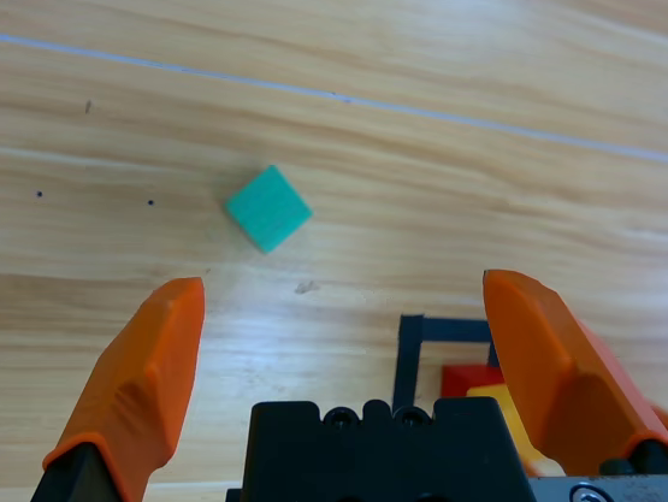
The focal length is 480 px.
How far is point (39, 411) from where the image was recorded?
0.975 ft

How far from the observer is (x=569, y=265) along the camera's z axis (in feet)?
1.350

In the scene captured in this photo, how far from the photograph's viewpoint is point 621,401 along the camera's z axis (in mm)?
83

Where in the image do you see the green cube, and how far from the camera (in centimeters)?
[266,207], 29.3 centimeters

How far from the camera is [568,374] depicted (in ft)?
0.303

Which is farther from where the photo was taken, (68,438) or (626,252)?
(626,252)

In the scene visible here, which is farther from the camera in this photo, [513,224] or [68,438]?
[513,224]

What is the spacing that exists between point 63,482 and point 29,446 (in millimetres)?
288

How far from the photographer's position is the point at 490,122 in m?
0.382

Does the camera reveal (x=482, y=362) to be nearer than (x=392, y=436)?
No

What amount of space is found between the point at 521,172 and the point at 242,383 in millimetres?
276

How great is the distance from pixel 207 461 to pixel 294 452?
30.1 cm

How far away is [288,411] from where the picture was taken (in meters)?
0.076

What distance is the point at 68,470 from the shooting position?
7.5cm

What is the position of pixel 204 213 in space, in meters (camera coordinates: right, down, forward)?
(-0.089, -0.025, 0.322)

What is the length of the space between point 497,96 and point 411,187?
0.340 ft

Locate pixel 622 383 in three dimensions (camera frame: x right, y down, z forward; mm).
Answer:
(53, 24, 87)

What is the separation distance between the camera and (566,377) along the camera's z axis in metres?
0.093
